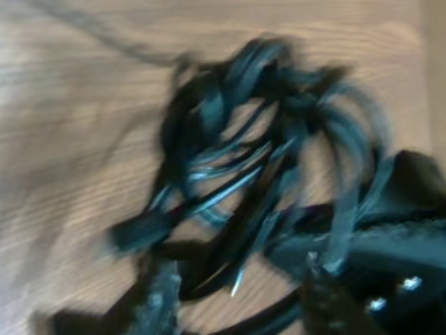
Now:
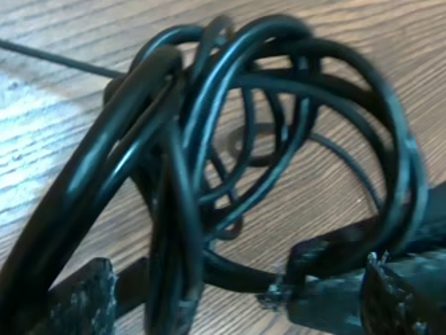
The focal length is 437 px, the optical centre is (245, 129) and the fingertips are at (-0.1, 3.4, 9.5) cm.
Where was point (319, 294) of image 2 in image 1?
[288, 246]
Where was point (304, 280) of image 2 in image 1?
[280, 236]
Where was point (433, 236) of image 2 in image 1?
[360, 223]
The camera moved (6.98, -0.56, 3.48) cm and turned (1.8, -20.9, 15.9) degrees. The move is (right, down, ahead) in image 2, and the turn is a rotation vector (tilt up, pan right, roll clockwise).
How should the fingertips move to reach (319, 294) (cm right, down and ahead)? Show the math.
In image 1: (288, 246)
Lens distortion: small
With the camera's turn undone = (288, 246) rotated by (-1.8, 20.9, -15.9) degrees = (501, 234)
Shift in x = 501 - 319 = 182 px
Pixels from centre = 501 - 245 = 256 px
Depth = (focal length · move right - pixels from centre · move ahead) / shift = (437 · 6.98 - 256 · 3.48) / 182 = (3050.26 - 890.88) / 182 = 2159.38 / 182 = 11.9 cm
Right of the camera = (x - centre x) · depth / focal length = (319 - 245) · 11.9 / 437 = 2.0 cm
Down from the camera = (y - centre y) · depth / focal length = (294 - 129) · 11.9 / 437 = 4.5 cm
From the fingertips = (right, down, depth) - fingertips = (2.0, 4.5, 11.9) - (-0.1, 3.4, 9.5) = (2.1, 1.1, 2.4) cm
Would closing now pinch that exact spot? no
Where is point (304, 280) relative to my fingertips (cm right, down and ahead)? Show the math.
In image 1: (280, 236)
Lens distortion: small
With the camera's turn undone = (280, 236) rotated by (-1.8, 20.9, -15.9) degrees = (488, 225)
Shift in x = 488 - 304 = 184 px
Pixels from centre = 488 - 245 = 243 px
Depth = (focal length · move right - pixels from centre · move ahead) / shift = (437 · 6.98 - 243 · 3.48) / 184 = (3050.26 - 845.64) / 184 = 2204.62 / 184 = 12.0 cm
Right of the camera = (x - centre x) · depth / focal length = (304 - 245) · 12.0 / 437 = 1.6 cm
Down from the camera = (y - centre y) · depth / focal length = (280 - 129) · 12.0 / 437 = 4.1 cm
From the fingertips = (right, down, depth) - fingertips = (1.6, 4.1, 12.0) - (-0.1, 3.4, 9.5) = (1.7, 0.7, 2.5) cm
Would closing now pinch that exact spot? no
